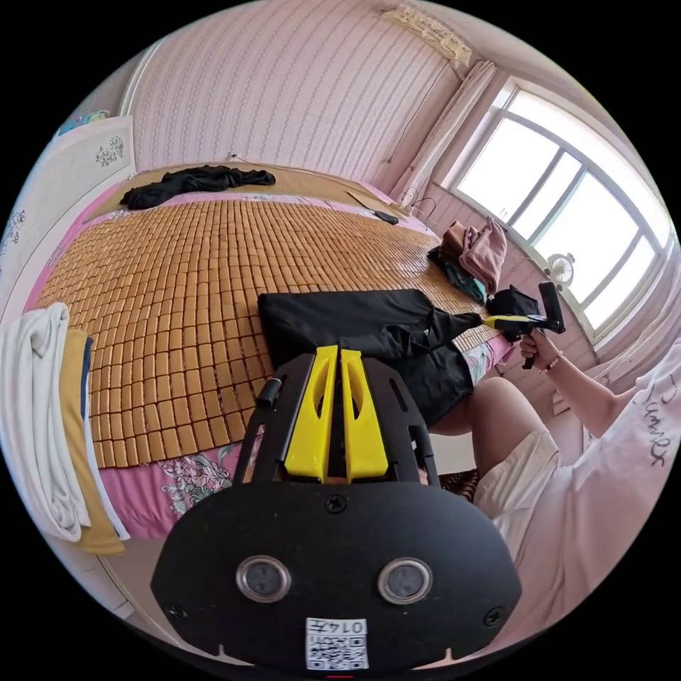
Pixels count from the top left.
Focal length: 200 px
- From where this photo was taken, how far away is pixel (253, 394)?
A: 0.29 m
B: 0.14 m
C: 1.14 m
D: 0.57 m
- A: 0.29 m
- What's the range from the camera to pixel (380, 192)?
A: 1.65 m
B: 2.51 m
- A: 1.65 m
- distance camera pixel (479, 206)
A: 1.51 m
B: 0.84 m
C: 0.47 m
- A: 1.51 m
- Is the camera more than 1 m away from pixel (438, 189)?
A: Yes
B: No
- A: Yes
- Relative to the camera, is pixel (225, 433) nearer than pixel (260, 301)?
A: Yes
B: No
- A: Yes
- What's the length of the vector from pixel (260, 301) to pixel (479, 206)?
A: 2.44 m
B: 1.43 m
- A: 2.44 m
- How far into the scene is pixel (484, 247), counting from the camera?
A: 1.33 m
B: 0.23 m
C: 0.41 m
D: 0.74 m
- D: 0.74 m
